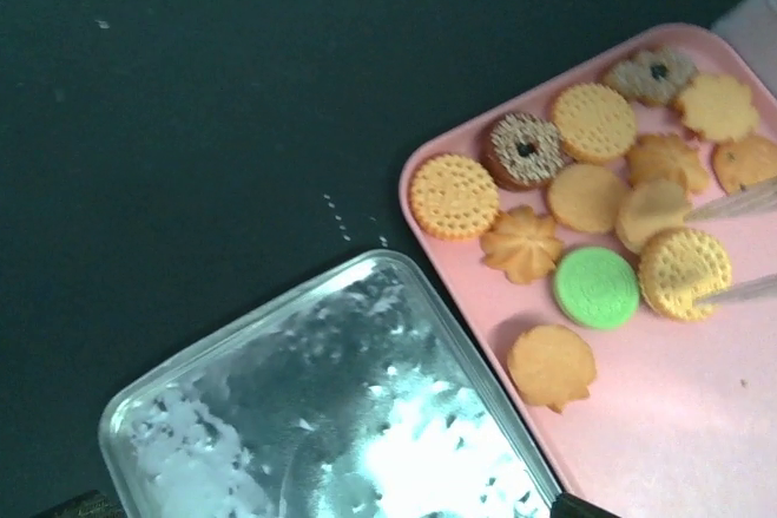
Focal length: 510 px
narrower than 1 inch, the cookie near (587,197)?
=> Nope
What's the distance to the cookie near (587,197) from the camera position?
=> It's about 28.0 centimeters away.
